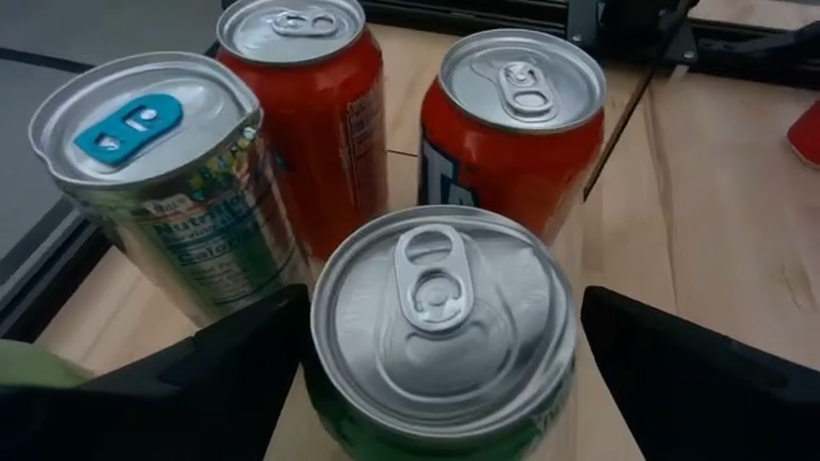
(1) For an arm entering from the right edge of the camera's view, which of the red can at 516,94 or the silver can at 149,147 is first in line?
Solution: the red can
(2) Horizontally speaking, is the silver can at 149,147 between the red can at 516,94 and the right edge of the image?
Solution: no
